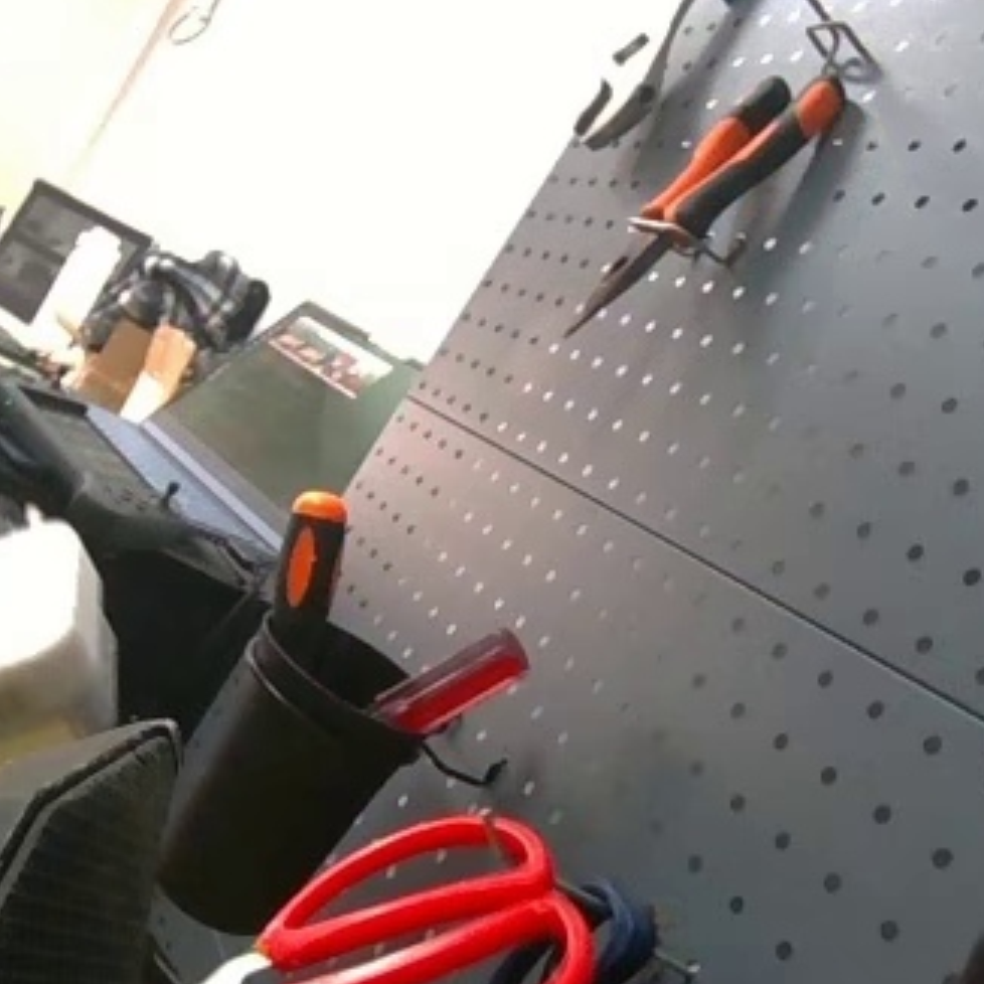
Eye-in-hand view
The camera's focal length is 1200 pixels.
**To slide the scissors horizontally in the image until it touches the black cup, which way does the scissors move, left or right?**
left

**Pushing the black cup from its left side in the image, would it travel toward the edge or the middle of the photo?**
the middle

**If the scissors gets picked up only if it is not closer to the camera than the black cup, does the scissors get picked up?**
no

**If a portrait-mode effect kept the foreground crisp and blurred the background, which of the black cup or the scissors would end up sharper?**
the scissors

